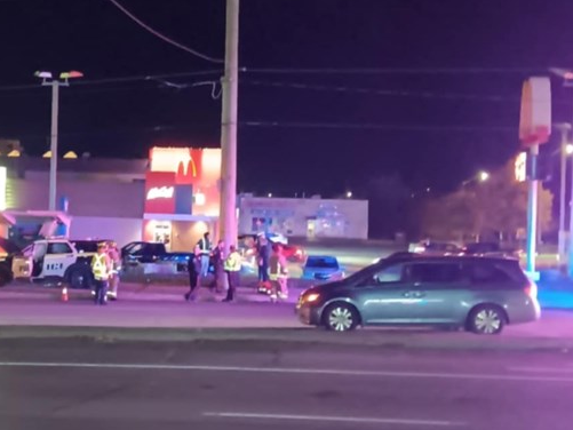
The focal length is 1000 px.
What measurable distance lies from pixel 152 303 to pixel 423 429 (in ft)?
51.7

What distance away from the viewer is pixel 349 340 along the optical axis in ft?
56.5

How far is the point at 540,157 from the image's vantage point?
2220 cm

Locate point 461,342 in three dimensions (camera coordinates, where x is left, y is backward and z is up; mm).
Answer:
(-3011, -17212, -2193)

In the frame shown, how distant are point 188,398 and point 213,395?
0.39m

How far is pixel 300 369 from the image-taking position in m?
14.1

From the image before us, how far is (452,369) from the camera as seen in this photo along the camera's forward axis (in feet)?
47.2

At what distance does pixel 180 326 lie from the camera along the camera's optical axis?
1890 centimetres

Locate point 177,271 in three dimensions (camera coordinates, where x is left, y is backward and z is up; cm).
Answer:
(404, -3708, -210)

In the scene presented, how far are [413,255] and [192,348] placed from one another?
16.5 ft

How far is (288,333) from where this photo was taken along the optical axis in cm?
1788

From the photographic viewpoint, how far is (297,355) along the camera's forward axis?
629 inches

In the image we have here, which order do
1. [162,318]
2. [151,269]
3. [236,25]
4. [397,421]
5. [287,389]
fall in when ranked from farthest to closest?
[151,269]
[236,25]
[162,318]
[287,389]
[397,421]

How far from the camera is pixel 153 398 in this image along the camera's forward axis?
449 inches

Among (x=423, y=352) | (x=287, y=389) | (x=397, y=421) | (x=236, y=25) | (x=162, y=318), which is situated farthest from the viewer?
(x=236, y=25)

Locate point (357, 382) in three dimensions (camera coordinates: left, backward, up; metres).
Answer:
(-0.92, -12.92, -2.16)

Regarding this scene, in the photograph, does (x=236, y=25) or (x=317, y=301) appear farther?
(x=236, y=25)

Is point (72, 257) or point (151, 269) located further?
point (151, 269)

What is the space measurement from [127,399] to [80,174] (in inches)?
2133

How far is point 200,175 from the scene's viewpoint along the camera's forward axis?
59973mm

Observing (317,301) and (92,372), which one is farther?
(317,301)

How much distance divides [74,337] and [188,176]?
41.8 meters

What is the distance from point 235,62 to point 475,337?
12064 millimetres
